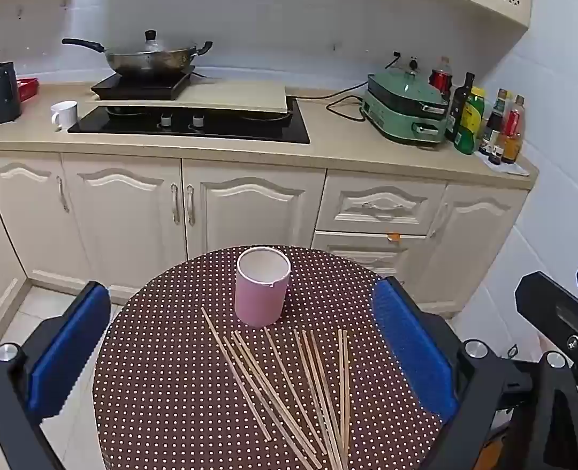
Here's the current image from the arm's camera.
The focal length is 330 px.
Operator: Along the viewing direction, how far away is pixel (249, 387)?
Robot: 442 mm.
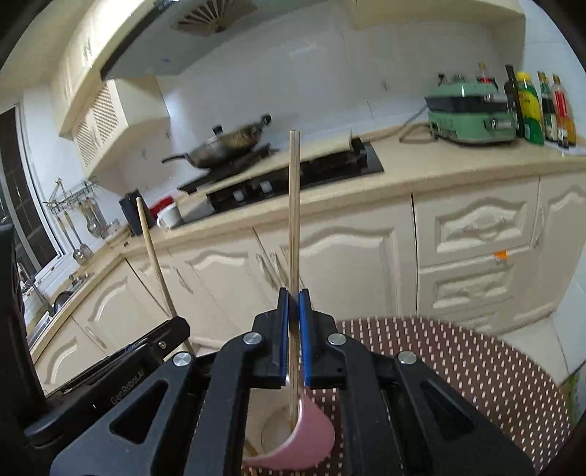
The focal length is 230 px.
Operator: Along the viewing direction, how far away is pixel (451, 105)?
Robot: 431 mm.
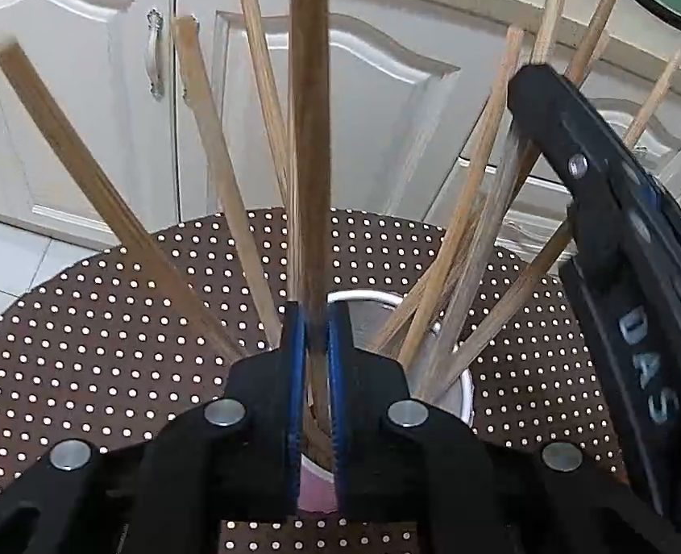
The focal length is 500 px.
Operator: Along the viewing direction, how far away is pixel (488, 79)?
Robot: 544 mm.
